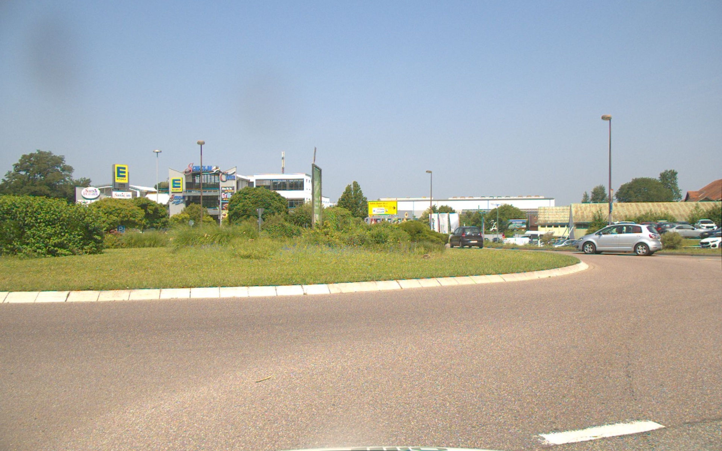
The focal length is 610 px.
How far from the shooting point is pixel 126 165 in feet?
221

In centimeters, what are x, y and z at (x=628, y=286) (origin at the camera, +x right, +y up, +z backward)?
(569, -134, -1323)

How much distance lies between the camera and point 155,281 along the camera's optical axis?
1143 cm

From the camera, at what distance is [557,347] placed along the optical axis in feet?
23.3

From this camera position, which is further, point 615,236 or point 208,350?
point 615,236

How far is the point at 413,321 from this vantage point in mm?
8521

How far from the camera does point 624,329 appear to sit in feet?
26.7

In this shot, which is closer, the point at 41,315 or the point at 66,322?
the point at 66,322

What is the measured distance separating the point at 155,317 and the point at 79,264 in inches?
293

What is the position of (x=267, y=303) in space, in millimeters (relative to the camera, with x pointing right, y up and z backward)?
(-1665, -1316, -10209)

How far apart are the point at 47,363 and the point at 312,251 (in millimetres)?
10563

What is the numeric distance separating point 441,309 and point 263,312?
2.76 m

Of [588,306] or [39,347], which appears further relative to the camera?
[588,306]

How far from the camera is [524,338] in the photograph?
24.4ft

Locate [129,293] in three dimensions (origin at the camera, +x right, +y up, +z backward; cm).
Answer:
(-417, -120, -1064)

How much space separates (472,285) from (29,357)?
8496mm

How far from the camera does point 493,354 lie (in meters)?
6.66

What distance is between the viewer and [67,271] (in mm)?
13966

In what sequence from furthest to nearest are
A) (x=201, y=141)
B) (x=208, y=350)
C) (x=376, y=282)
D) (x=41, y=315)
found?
1. (x=201, y=141)
2. (x=376, y=282)
3. (x=41, y=315)
4. (x=208, y=350)

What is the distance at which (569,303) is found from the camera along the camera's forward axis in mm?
10304

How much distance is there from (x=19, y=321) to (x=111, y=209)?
1844 inches

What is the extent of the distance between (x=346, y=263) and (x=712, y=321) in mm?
8495

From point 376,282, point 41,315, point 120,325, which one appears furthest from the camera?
point 376,282
